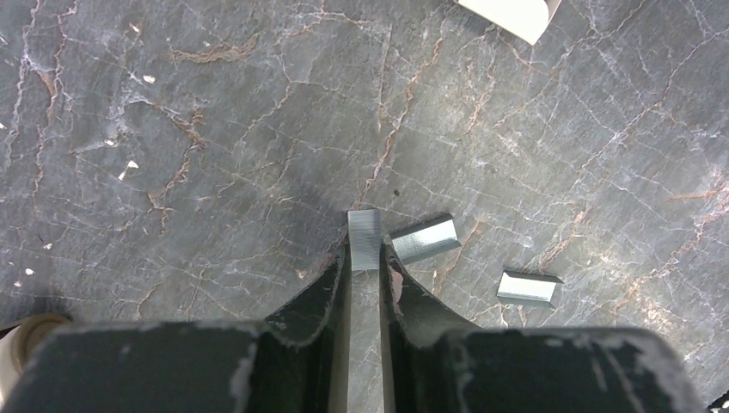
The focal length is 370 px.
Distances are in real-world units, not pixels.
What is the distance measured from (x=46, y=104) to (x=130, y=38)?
0.123 feet

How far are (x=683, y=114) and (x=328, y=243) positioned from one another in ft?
0.50

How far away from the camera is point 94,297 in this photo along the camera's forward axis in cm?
14.7

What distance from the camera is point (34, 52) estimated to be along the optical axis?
121 mm

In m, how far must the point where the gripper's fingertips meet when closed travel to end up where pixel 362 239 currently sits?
0.006

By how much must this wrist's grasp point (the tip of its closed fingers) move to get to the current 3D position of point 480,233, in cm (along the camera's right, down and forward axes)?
(4.8, -0.8, 0.6)

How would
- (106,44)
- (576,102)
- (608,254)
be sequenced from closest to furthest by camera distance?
(106,44)
(576,102)
(608,254)

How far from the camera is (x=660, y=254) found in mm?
166

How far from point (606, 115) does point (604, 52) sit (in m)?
0.02

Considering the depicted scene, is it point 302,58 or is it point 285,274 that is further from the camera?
point 285,274

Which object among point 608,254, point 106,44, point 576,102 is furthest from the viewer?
point 608,254

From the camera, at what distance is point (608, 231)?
0.526 feet

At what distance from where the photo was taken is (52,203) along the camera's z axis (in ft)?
0.44

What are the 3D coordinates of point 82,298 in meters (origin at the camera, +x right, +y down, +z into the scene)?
(-0.115, 0.037, 0.147)

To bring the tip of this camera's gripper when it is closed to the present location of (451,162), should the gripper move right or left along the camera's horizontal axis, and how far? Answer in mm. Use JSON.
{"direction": "right", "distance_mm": 34}

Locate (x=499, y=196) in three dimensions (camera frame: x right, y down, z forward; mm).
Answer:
(53, -4, 151)

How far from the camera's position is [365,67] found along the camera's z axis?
0.13m

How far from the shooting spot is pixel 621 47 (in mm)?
138

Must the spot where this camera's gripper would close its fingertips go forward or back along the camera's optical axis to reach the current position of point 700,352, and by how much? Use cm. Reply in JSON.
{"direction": "forward", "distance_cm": 3.6}

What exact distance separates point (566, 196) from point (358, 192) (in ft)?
0.28

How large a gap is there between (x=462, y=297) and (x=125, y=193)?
141 mm

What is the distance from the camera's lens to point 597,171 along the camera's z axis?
15.2 centimetres

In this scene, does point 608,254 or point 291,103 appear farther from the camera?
point 608,254

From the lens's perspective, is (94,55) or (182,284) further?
(182,284)

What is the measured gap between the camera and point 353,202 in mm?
146

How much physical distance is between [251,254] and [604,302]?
16.0cm

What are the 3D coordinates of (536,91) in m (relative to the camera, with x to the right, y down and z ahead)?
(0.063, -0.044, 0.140)
